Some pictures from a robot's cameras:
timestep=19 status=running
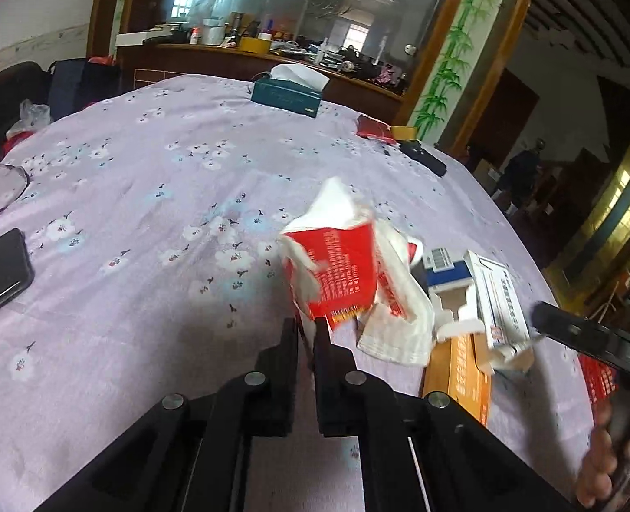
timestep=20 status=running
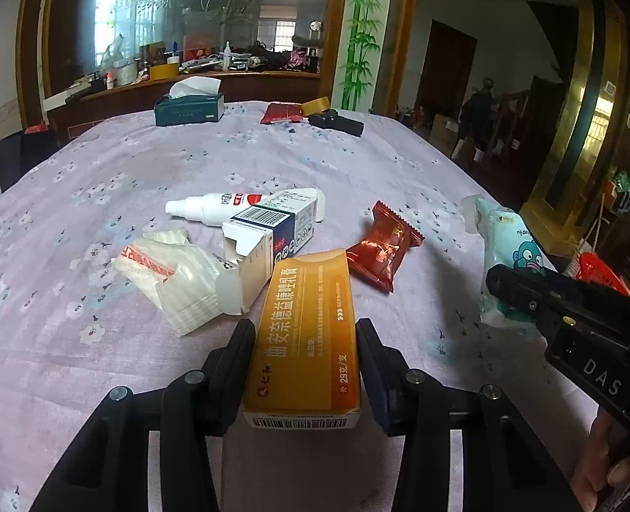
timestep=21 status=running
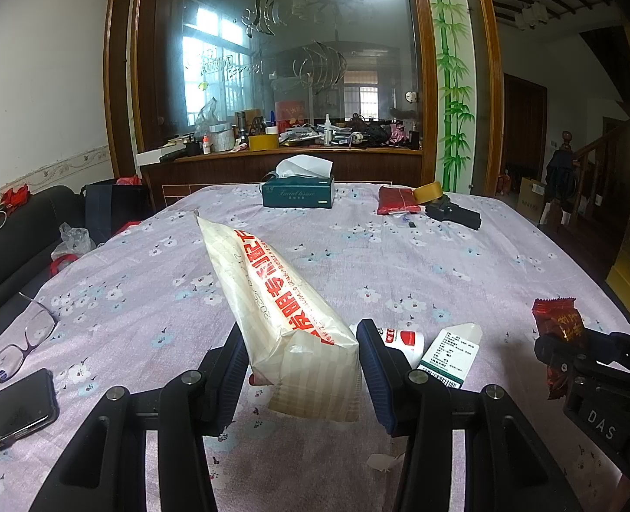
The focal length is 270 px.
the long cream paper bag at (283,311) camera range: 0.114 metres.
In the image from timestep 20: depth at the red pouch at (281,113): 0.519 metres.
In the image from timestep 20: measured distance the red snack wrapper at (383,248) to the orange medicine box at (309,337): 0.102 metres.
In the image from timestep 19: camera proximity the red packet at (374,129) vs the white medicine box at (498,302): The white medicine box.
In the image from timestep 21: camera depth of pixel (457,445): 0.126 metres.
